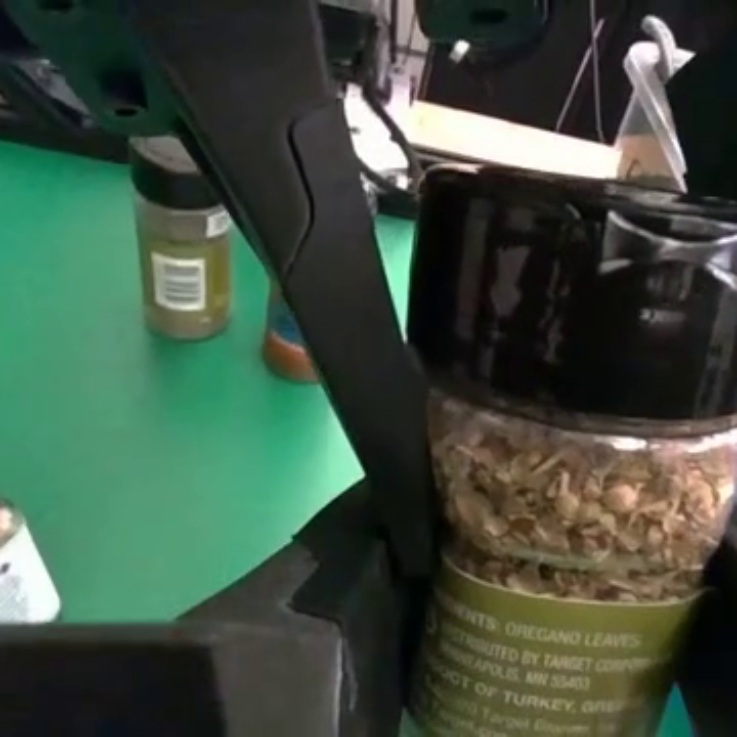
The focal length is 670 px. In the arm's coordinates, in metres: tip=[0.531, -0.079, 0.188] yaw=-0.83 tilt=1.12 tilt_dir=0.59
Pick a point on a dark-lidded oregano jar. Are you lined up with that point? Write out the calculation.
Dark-lidded oregano jar: at (592, 443)
Where the gripper would land if it went straight down: below the picture
Error right in the picture ~ -0.010 m
Error up in the picture ~ -0.020 m (as if seen from straight overhead; perspective puts the point's pixel above the landing spot)
Picture right, in the arm's axes = (cos(yaw), sin(yaw)) = (cos(-0.83), sin(-0.83)) = (0.675, -0.738)
Picture up, in the arm's axes = (-sin(yaw), cos(yaw)) = (0.738, 0.675)
Move = error right * picture right + error up * picture up = -0.010 * (0.675, -0.738) + (-0.020) * (0.738, 0.675) = (-0.022, -0.006) m
Goal = tip + move = (0.531, -0.079) + (-0.022, -0.006) = (0.509, -0.085) m
Length of the move = sqrt((-0.022)**2 + (-0.006)**2) = 0.023 m
Lined up (within 0.02 m)? 0.023 >= 0.02, so no
